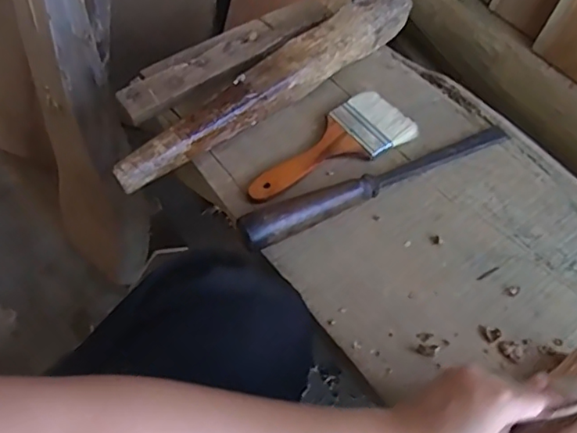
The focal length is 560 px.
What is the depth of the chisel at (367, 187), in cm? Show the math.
Edges: (243, 239), (497, 128)
Real span across the line of sight ≈ 27.0 cm
Span in pixels = √((497 - 243)² + (239 - 128)²) = 277 px
Depth = focal length · real span / span in pixels = 560 · 27.0 / 277 = 54.6 cm
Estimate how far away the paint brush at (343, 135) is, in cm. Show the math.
Edges: (247, 192), (408, 117)
Real span across the line of sight ≈ 18.1 cm
Span in pixels = √((408 - 247)² + (192 - 117)²) = 178 px
Depth = focal length · real span / span in pixels = 560 · 18.1 / 178 = 56.9 cm
